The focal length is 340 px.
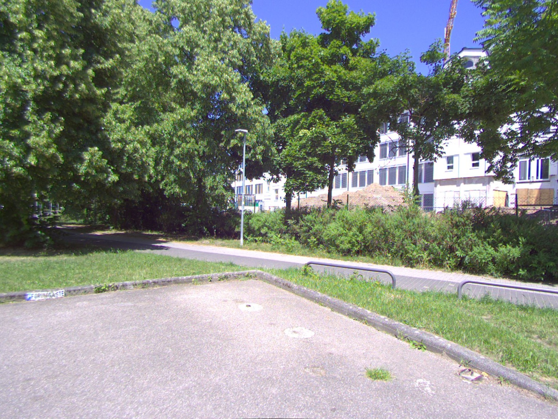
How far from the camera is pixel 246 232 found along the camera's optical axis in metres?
14.0

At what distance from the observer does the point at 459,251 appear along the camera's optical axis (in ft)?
32.9

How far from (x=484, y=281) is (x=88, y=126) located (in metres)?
11.6

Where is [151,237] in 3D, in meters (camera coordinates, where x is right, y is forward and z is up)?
(-5.24, 14.08, -1.09)

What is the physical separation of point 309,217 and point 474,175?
111ft

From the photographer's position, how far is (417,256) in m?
10.4

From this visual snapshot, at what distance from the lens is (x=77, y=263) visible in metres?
7.15

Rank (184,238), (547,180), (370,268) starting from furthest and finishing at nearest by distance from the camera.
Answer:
(547,180)
(184,238)
(370,268)

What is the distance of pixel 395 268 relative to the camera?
27.7 ft

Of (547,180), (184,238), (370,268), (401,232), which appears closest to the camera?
(370,268)

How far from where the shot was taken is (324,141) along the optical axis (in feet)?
42.6

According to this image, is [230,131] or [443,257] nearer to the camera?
[443,257]

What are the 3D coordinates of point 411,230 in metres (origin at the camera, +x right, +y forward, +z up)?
(3.99, 10.37, -0.60)

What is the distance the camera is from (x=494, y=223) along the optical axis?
9.61 m

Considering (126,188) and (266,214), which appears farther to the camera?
(266,214)

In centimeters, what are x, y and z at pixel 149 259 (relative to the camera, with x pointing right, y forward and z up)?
(-298, 784, -111)

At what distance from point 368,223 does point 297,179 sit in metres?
3.31

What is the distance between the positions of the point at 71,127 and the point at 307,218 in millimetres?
8303

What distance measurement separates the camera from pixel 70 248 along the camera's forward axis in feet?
31.5

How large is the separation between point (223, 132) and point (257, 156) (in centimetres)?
177

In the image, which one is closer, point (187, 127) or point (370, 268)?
point (370, 268)

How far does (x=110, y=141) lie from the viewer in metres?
10.8

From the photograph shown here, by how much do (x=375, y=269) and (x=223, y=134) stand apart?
9722mm
